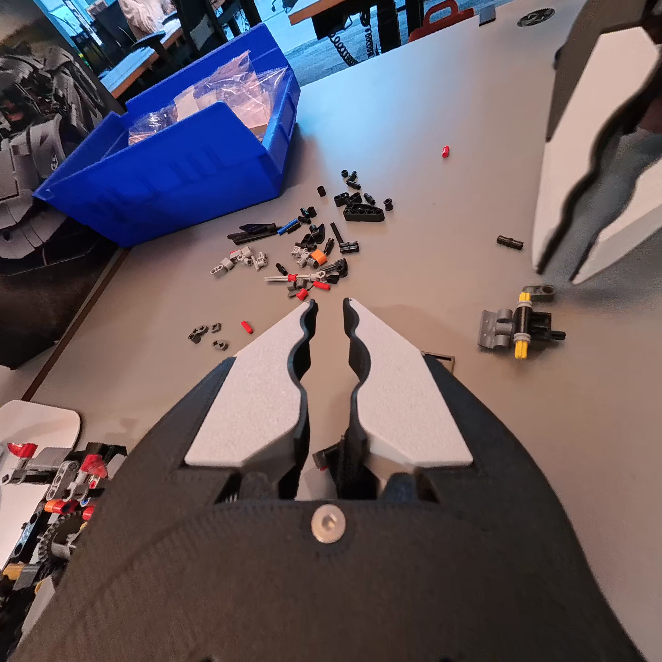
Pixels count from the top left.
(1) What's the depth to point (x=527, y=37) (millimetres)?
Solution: Approximately 305 mm.
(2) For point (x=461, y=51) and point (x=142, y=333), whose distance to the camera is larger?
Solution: The more distant is point (x=461, y=51).
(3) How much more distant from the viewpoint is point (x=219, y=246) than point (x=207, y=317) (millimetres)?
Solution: That's about 55 mm.
